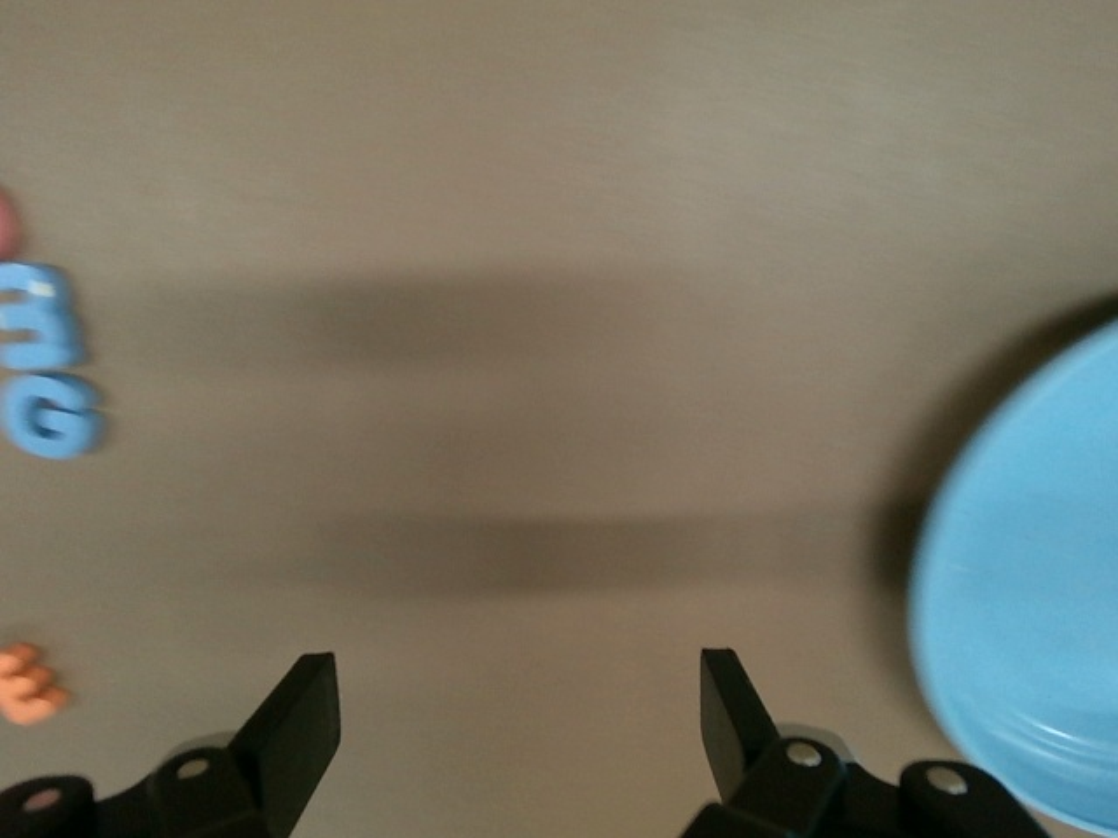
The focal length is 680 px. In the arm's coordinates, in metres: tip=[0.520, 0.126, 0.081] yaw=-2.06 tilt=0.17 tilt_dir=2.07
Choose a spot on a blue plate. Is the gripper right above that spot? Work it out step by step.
Blue plate: at (1031, 648)
Spot straight below the gripper: (552, 525)
Offset right in the picture ≈ 0.173 m
Offset up in the picture ≈ -0.044 m
Picture right, in the arm's axes = (cos(yaw), sin(yaw)) = (cos(-2.06), sin(-2.06)) = (-0.470, -0.883)
Picture up, in the arm's axes = (-sin(yaw), cos(yaw)) = (0.883, -0.470)
Move = offset right × picture right + offset up × picture up = 0.173 × (-0.470, -0.883) + (-0.044) × (0.883, -0.470) = (-0.120, -0.132) m
Goal = tip + move = (0.520, 0.126) + (-0.120, -0.132) = (0.400, -0.006) m
Distance to move = √((-0.120)² + (-0.132)²) = 0.178 m
Lined up (within 0.02 m)? 0.178 ≥ 0.02, so no
